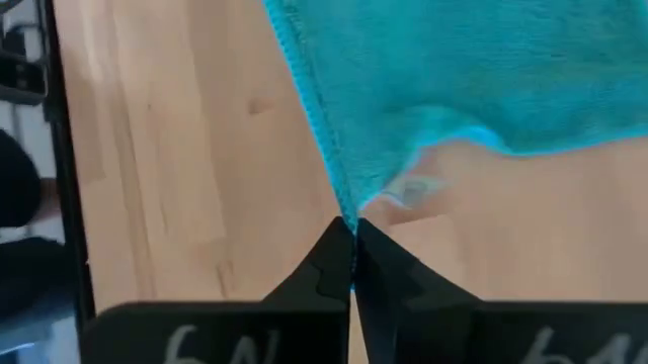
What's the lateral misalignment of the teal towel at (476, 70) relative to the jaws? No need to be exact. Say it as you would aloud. right: eighty-nine millimetres
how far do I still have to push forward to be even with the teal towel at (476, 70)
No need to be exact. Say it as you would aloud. one hundred twenty-six millimetres
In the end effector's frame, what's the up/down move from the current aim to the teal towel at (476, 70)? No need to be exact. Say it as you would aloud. up: forty-eight millimetres
